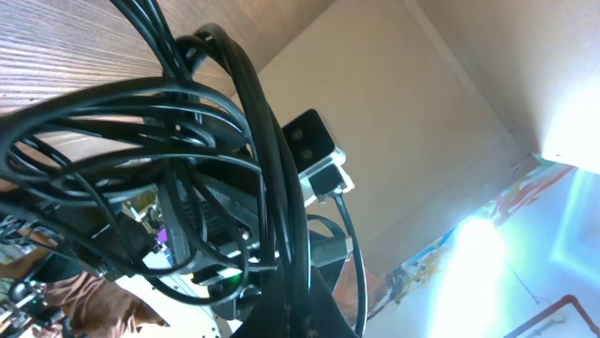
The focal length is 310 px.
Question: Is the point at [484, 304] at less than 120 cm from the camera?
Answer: No.

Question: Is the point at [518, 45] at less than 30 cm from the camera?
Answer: No.

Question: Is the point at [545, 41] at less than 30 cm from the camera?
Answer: No.

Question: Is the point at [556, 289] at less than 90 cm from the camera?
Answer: No.

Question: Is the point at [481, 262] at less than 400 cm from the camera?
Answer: Yes.

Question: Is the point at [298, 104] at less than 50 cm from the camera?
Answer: No.

